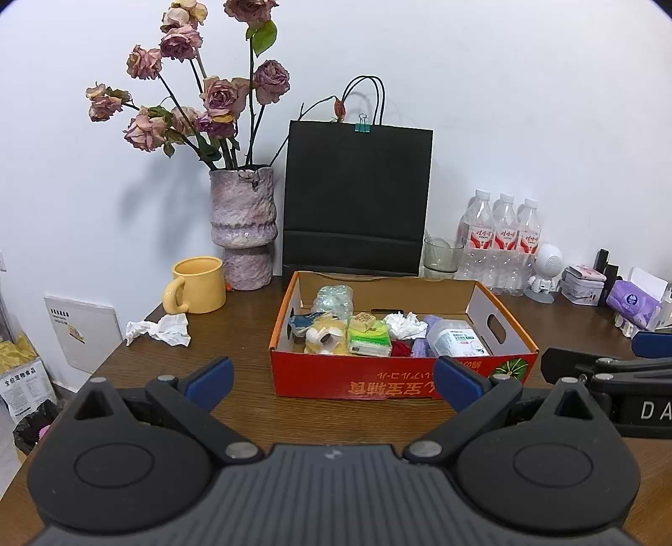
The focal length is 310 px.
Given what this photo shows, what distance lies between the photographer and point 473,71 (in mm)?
513

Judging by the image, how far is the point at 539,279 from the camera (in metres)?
0.636

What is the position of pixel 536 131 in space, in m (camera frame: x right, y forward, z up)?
(0.464, 0.547, 0.343)

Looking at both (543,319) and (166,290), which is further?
(543,319)

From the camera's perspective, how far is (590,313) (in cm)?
58.0

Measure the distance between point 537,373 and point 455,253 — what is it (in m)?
0.296

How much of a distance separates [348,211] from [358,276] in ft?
0.383

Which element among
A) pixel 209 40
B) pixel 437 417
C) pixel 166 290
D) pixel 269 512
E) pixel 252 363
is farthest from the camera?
pixel 209 40

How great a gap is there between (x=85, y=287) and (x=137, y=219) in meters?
0.362

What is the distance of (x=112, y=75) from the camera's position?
53.3cm

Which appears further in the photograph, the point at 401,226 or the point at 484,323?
the point at 401,226

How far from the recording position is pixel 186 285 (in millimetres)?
499

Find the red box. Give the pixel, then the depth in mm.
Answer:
(403,374), 334 mm

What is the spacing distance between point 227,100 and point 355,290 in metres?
0.378

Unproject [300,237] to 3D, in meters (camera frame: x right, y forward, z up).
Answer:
(-0.062, 0.567, 0.080)

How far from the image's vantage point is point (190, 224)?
2.265 ft

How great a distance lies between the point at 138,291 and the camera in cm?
77.4

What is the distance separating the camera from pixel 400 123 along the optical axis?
0.578 meters
